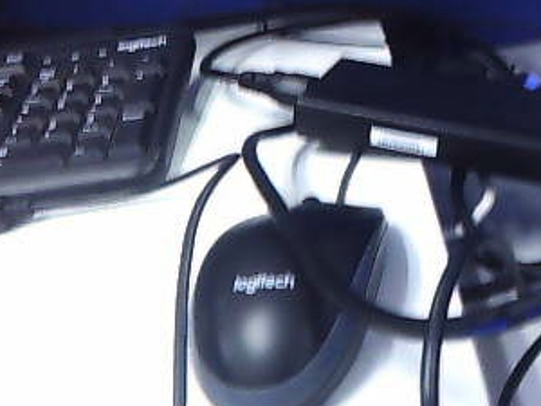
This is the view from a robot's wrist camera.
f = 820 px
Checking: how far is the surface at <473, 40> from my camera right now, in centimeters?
58.8 cm
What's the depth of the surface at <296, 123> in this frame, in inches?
15.9 in
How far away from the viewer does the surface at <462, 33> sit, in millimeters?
599 mm
